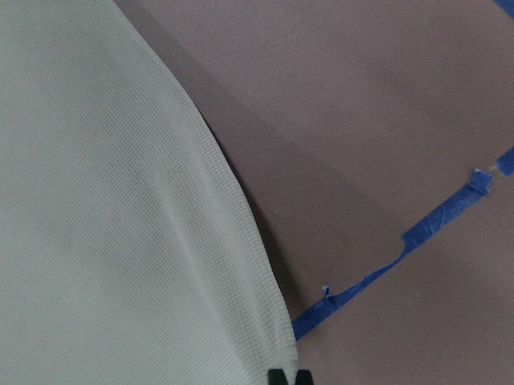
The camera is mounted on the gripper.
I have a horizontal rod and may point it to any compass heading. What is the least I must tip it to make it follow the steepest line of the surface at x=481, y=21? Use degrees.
0
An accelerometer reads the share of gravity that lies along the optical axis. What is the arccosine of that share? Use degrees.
13
